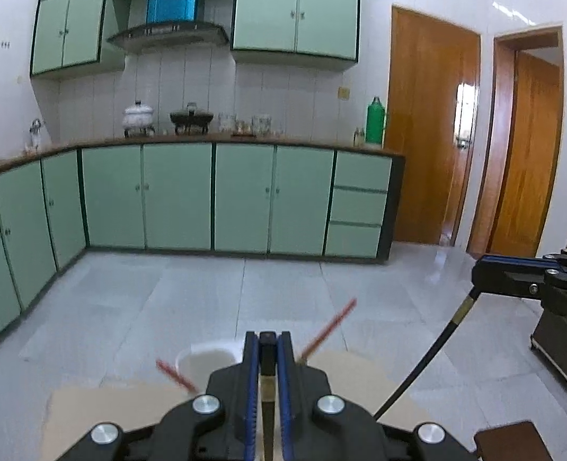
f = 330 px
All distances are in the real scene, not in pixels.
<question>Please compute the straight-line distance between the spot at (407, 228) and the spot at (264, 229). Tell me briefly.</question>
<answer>That's roughly 1.39 meters.</answer>
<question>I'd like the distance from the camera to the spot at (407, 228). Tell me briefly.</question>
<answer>The camera is 2.75 meters from the spot at (407, 228).</answer>
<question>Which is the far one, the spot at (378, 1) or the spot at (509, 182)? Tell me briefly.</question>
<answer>The spot at (509, 182) lies farther out.</answer>
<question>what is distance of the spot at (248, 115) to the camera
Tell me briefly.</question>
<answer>It's roughly 2.38 meters from the lens.</answer>
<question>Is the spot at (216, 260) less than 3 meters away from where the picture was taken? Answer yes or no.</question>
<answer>yes</answer>
